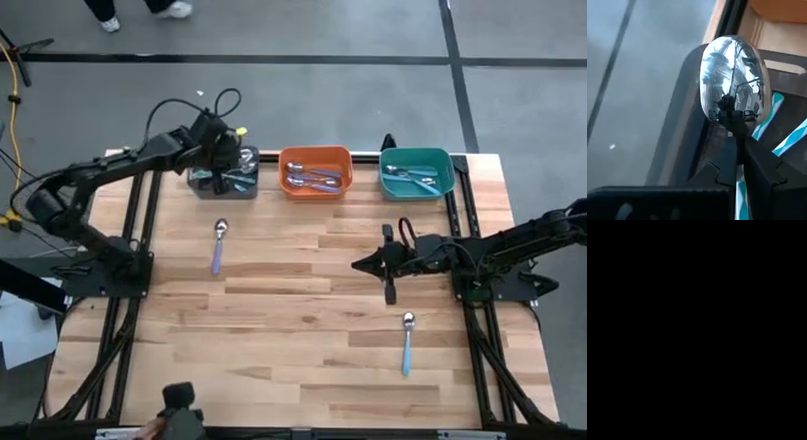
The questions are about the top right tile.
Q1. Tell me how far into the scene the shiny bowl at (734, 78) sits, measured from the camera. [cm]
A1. Close to 9.6 cm.

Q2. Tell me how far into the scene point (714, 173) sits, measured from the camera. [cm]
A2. Close to 6.4 cm.

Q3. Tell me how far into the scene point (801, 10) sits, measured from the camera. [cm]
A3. Close to 18.0 cm.

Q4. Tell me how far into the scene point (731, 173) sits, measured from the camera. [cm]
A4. Close to 6.3 cm.

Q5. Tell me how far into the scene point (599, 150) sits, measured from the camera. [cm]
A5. Close to 153.2 cm.

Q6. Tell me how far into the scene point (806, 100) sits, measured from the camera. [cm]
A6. Close to 19.2 cm.

